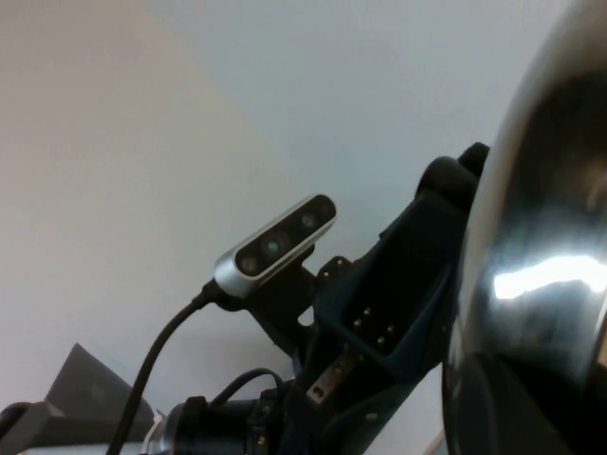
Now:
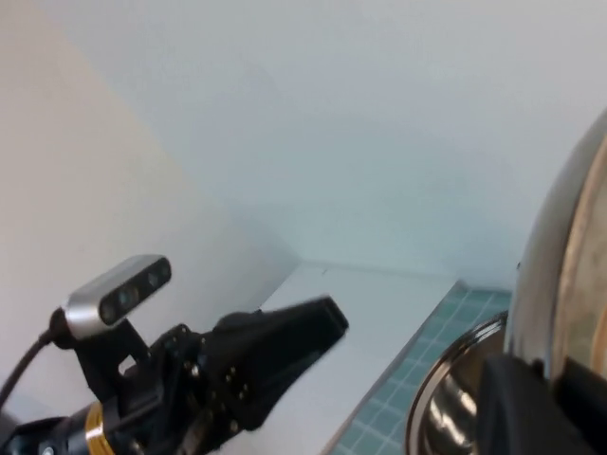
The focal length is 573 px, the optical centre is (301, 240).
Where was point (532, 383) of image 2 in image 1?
on the gripper
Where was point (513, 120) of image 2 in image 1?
out of view
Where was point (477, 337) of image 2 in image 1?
out of view
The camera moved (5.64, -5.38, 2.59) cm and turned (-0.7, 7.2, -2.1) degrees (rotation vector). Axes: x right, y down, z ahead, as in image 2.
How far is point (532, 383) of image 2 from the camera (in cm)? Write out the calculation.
In image 1: it moves with the camera, so can't triangulate
Estimated depth ≈ 10.0 cm
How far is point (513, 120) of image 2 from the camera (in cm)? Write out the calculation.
In image 1: out of view, so can't triangulate
Estimated depth ≈ 57.6 cm
